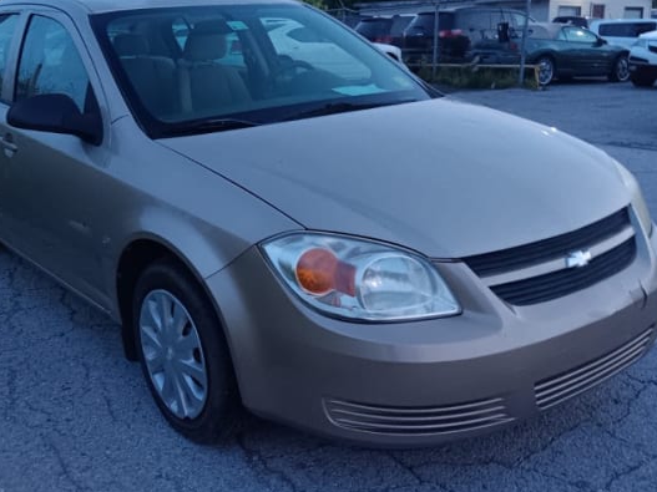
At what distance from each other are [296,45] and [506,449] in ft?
7.07

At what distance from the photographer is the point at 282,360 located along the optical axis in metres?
2.54

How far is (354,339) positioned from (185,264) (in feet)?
2.45

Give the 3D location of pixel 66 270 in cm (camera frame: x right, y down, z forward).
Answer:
(-123, 12, 374)

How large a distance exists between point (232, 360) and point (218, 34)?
1739mm

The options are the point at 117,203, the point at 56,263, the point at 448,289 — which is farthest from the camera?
the point at 56,263

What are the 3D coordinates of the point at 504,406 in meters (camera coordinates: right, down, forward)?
(0.54, 0.49, 2.55)

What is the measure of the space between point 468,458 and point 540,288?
2.46ft

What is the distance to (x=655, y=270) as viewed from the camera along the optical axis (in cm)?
301

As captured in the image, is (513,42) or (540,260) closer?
(540,260)

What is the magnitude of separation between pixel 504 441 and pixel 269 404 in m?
0.97

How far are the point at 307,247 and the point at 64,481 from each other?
4.10ft

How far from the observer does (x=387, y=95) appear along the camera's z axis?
12.5 ft

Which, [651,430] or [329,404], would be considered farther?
[651,430]

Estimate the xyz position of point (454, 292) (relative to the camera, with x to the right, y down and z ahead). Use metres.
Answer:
(0.38, 0.14, 2.48)

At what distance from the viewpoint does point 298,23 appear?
423cm

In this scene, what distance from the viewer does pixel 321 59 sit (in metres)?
3.98

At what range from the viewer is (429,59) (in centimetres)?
1932

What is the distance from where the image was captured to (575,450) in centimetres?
303

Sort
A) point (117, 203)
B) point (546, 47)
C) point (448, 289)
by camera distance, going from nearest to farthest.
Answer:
1. point (448, 289)
2. point (117, 203)
3. point (546, 47)

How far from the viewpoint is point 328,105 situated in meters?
3.57

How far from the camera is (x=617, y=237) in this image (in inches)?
117

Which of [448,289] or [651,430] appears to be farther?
[651,430]
